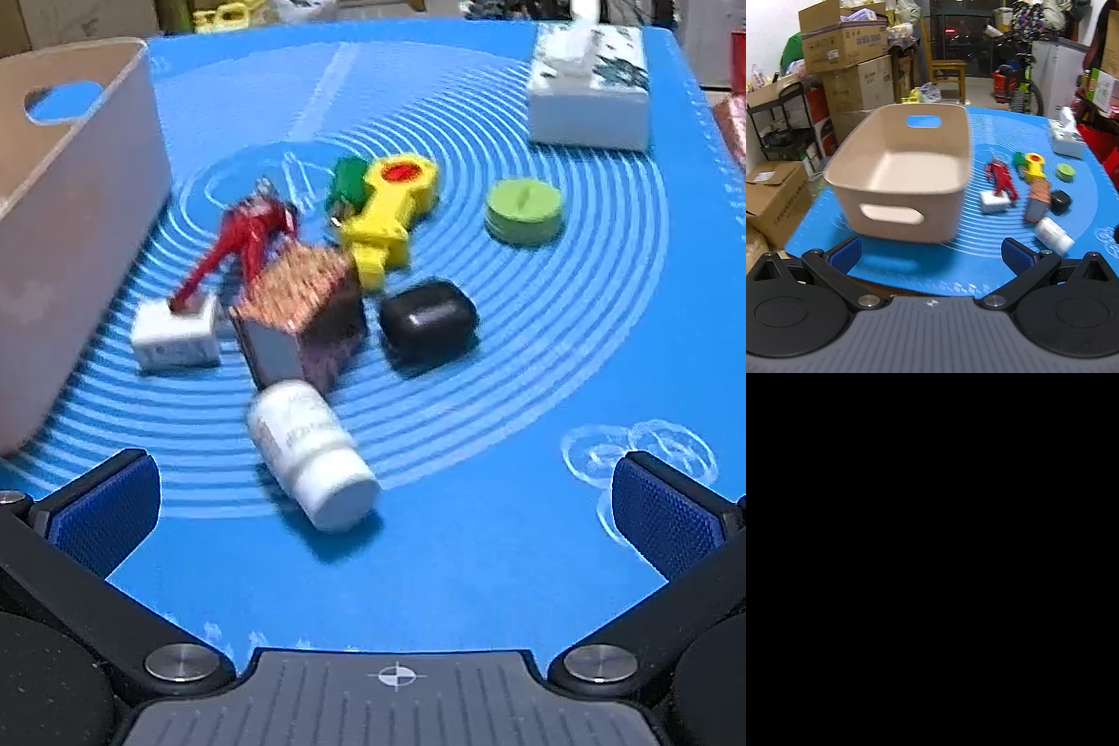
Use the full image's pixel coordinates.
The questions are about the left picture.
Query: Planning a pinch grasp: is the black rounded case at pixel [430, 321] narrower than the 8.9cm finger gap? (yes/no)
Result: yes
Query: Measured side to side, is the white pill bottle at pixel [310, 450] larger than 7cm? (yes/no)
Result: no
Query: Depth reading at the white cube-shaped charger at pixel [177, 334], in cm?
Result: about 36cm
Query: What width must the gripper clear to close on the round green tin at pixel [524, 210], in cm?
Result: about 5cm
